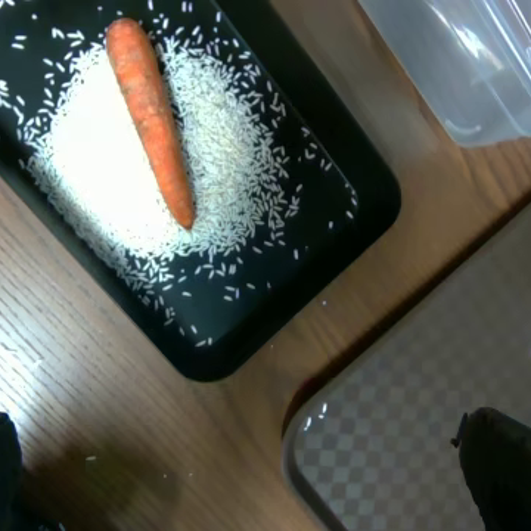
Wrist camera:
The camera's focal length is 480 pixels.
[request] With respect to the orange carrot, is the black tray at pixel (348, 183) on the right or the left as seen in the photo?
[reply] Right
[request] Along the gripper's pointing axis, does a displacement of 20 cm leave the fingertips short of the plane level with the black tray at pixel (348, 183)? Answer yes or no.
[reply] Yes
[request] Take the black tray at pixel (348, 183) as the reference point: in the frame, is the orange carrot up or down from it?
[reply] Up
